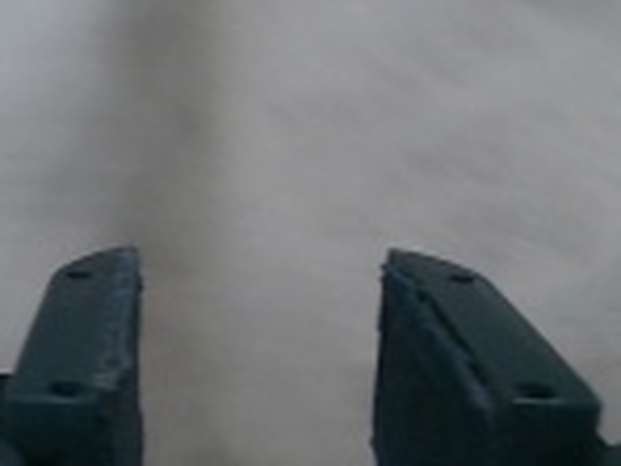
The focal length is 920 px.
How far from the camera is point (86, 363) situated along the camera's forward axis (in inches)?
3.14

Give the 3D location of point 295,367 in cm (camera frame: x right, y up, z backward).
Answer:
(-0.3, -2.4, -16.1)

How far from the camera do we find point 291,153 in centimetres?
18.8

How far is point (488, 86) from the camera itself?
20.0 centimetres

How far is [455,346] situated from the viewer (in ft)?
0.287

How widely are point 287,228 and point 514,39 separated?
0.069 metres

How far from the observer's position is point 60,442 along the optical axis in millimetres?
74

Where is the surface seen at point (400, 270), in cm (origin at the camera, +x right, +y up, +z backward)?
(1.0, -0.4, -10.5)

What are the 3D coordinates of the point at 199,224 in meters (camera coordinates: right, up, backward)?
(-0.022, 0.002, -0.177)

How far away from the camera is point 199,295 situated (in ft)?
0.552

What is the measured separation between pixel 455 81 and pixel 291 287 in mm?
61

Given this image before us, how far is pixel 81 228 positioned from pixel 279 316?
4.2 cm

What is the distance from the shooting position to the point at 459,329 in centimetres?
8.8

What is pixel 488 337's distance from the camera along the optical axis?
8.7cm

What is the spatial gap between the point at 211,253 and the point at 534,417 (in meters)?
0.105

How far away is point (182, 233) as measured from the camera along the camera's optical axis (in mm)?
176
